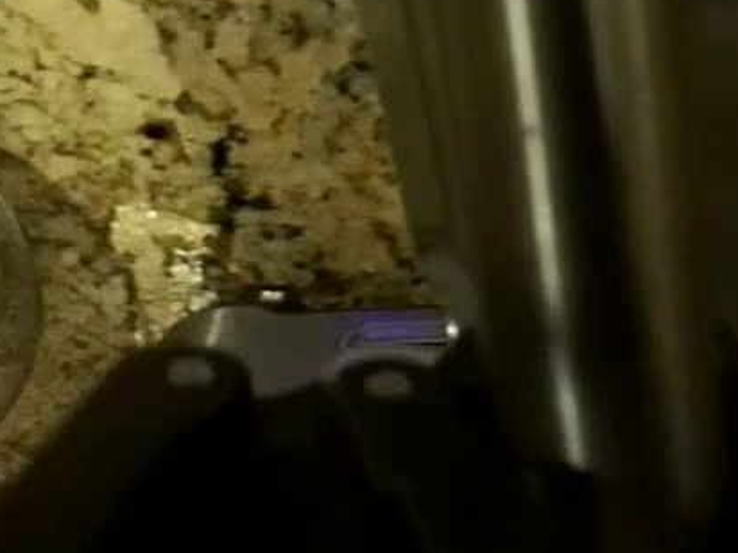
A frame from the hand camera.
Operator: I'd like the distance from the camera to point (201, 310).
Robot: 54.8 cm.
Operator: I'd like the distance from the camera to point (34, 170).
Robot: 52.7 cm.
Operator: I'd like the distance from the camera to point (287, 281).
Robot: 54.5 cm.
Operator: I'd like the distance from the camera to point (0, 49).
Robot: 49.8 cm.
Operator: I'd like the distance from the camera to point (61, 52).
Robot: 49.6 cm.
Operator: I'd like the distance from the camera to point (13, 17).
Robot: 49.0 cm.
